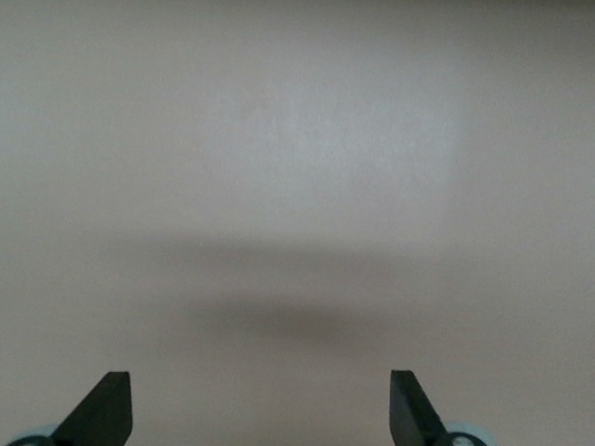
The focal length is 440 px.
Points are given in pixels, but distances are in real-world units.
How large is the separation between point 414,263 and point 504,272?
0.334ft

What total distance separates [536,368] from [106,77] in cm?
59.7

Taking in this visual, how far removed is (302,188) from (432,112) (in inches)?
6.67

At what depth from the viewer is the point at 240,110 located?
0.499 metres

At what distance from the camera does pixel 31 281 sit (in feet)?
1.705

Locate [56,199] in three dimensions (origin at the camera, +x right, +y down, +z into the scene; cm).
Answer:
(-28.5, -2.8, 51.2)

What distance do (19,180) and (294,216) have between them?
1.077 ft

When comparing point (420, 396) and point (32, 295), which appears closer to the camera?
point (420, 396)

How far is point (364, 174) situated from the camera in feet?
1.640

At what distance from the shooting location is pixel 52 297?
52.0cm

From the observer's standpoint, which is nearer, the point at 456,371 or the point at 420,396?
the point at 420,396

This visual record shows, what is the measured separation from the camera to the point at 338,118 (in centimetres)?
49.6

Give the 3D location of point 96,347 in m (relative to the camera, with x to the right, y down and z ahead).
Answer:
(-0.240, 0.149, 0.522)

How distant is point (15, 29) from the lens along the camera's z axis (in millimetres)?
500

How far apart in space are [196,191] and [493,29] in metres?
0.380

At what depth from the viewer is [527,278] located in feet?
1.648

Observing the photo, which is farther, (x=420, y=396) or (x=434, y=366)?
(x=434, y=366)

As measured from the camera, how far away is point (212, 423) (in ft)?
1.718

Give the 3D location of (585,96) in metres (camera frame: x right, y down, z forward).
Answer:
(0.319, -0.141, 0.487)

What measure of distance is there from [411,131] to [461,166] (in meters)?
0.069

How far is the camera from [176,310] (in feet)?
1.695
